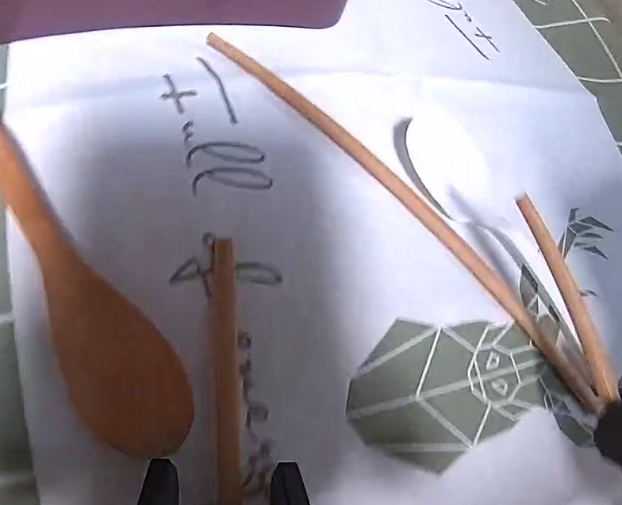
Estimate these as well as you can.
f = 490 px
Do you think the surface at (612,209) or the surface at (261,70) is closer to the camera?
surface at (261,70)

Who's closer to the camera, the surface at (458,330) or the surface at (158,410)?
surface at (158,410)

Do you think the surface at (374,64) or the surface at (305,201) is closer to the camera?
surface at (305,201)

What depth does the camera see the surface at (338,270) at, in millimetres? Number only.
154

